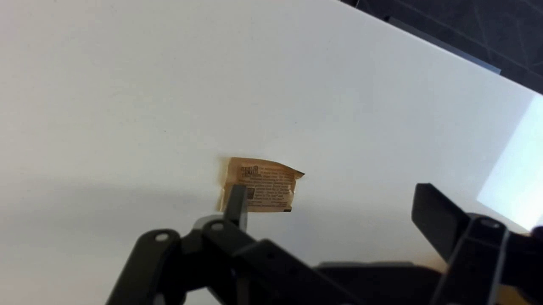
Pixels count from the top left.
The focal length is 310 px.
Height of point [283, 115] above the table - 0.0 cm
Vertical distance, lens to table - 21.3 cm
